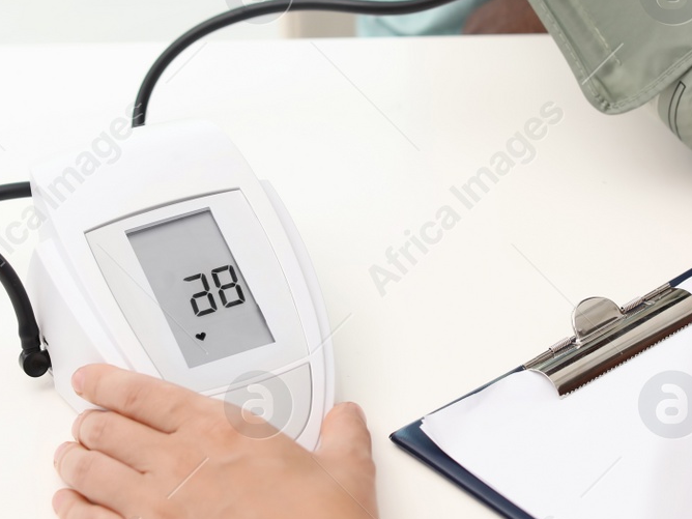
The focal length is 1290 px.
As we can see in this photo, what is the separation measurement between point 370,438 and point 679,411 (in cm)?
16

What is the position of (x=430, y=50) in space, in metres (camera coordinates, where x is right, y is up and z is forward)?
(0.06, 0.16, 0.96)

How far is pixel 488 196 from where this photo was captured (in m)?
0.82

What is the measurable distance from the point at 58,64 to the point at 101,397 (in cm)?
37

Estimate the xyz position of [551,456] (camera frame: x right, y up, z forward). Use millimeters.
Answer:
(102, -97, 639)

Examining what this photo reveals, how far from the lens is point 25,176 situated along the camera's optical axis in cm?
85

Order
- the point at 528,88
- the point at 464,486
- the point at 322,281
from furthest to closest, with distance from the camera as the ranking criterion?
the point at 528,88, the point at 322,281, the point at 464,486

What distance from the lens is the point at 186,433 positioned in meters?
0.64

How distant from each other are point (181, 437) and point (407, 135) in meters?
0.32

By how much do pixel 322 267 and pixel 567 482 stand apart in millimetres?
219

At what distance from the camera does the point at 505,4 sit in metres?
1.08

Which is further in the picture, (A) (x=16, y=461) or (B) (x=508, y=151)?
(B) (x=508, y=151)

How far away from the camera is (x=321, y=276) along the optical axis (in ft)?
2.53

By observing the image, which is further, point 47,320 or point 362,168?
point 362,168

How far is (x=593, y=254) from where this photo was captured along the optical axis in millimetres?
775

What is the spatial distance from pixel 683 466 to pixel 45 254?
1.45 ft

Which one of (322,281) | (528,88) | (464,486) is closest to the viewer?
(464,486)

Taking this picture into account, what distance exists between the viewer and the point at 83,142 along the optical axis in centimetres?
86

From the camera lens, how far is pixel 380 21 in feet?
3.71

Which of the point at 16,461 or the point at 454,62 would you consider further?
the point at 454,62

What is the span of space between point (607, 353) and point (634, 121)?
0.88 feet

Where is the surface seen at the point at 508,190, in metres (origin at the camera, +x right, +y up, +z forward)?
(0.10, 0.04, 0.83)

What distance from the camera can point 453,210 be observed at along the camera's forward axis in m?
0.81
